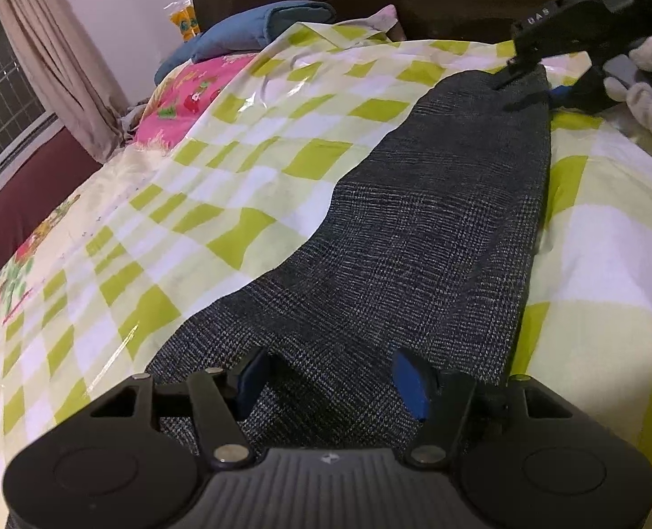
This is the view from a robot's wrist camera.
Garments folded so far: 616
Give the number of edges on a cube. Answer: 12 edges
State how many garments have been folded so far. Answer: 616 garments
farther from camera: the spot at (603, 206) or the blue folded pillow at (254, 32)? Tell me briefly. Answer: The blue folded pillow at (254, 32) is the farther one.
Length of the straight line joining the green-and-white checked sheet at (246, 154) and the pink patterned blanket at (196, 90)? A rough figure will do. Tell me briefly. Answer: approx 396 mm
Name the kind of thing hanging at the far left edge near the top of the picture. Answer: It is a beige curtain.
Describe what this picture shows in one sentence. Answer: A dark garment lies across a bed with a green-and-white checked cover, with a black gripper in the foreground and another black device held by a gloved hand at the upper right.
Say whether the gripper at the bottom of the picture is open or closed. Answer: The gripper is open, with a gap between its two fingers.
